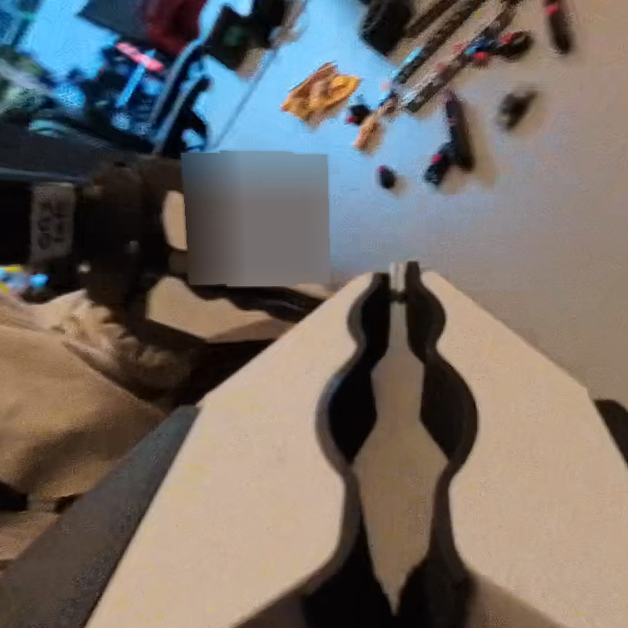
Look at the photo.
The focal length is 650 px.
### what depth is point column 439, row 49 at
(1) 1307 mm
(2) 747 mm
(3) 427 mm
(3)

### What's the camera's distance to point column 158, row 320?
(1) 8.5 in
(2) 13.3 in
(2)

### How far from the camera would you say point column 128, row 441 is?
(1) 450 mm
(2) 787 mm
(1)

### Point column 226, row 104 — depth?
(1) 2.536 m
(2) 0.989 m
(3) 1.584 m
(2)

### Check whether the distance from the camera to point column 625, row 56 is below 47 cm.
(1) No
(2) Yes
(2)

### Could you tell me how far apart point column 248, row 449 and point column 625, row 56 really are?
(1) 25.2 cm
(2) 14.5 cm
(1)

